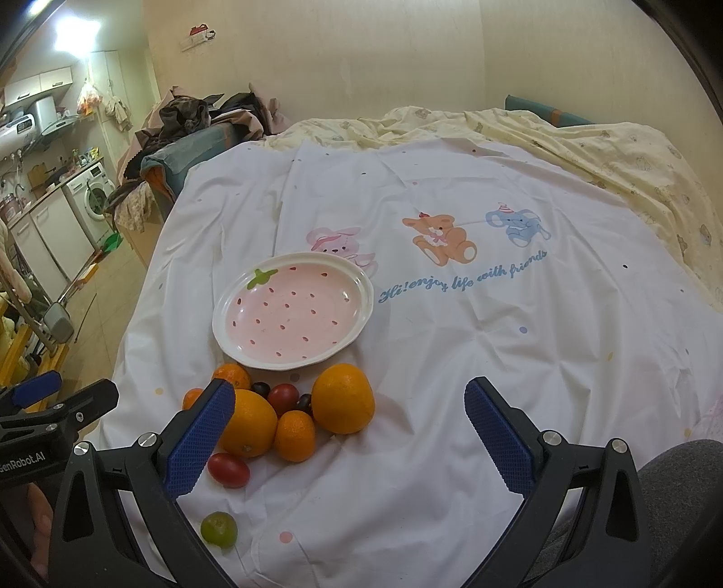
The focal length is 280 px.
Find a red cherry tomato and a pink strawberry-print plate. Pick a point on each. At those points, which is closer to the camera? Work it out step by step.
Red cherry tomato: pixel (229, 470), depth ≈ 18.5 cm
Pink strawberry-print plate: pixel (294, 309), depth ≈ 35.4 cm
Depths: 18.5 < 35.4
Answer: red cherry tomato
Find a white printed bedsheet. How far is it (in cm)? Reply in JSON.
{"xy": [508, 270], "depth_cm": 34.4}
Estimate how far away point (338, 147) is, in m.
0.81
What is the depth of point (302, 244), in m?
0.45
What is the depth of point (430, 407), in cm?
22.7
